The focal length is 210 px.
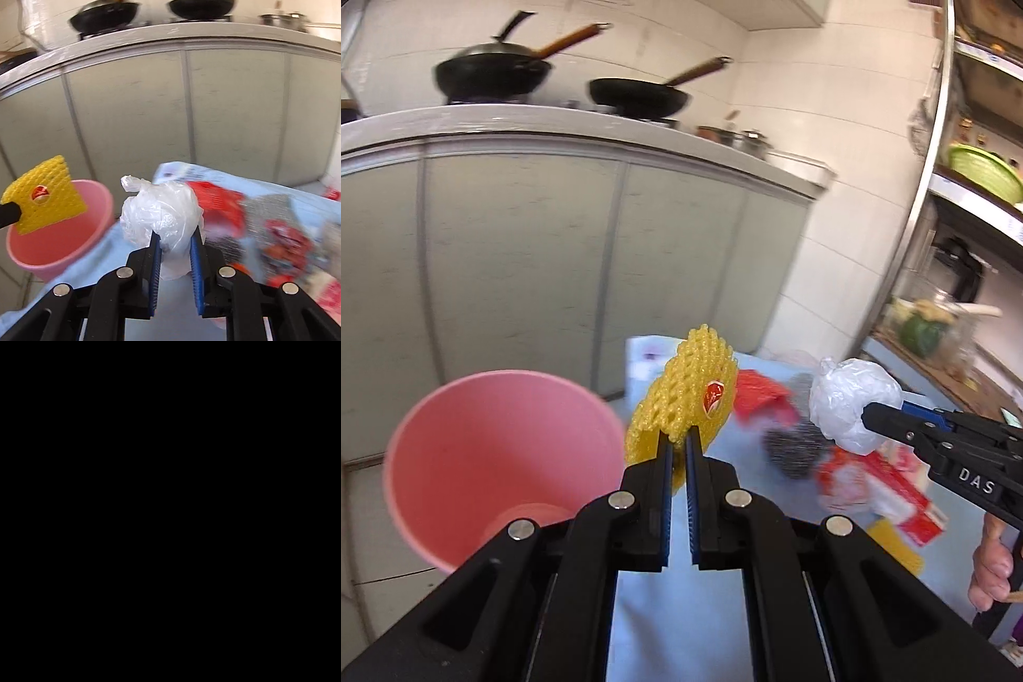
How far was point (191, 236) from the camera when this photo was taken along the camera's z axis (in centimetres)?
10.6

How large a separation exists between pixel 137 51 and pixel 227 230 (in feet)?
1.873

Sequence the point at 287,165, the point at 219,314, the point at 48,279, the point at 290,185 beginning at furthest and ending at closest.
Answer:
the point at 290,185
the point at 287,165
the point at 48,279
the point at 219,314

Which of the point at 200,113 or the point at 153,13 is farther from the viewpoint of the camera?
the point at 153,13

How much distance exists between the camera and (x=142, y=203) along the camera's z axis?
0.409ft

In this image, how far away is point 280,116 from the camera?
738mm

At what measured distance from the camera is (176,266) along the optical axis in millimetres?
116

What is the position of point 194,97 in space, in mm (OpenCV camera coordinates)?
(80, -246, 675)

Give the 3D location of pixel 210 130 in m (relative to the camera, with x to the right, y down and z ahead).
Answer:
(0.145, -0.146, 0.745)

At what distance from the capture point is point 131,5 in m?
0.646

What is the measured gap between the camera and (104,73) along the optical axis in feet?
1.951

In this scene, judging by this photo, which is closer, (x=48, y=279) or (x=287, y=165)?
(x=48, y=279)

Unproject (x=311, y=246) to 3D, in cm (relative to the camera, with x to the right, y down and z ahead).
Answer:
(15.1, 8.0, 17.6)

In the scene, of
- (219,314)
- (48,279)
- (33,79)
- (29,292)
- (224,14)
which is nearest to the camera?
(219,314)

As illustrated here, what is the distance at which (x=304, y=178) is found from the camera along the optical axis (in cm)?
94.3

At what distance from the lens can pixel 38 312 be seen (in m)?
0.049

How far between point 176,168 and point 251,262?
229 millimetres

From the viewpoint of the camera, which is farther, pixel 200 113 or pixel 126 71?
pixel 200 113

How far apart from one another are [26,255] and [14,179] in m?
0.604

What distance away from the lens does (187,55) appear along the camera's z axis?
59.2cm

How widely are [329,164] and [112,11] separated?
1.279m

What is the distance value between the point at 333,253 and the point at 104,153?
2.411 ft

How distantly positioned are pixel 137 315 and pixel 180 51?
26.66 inches
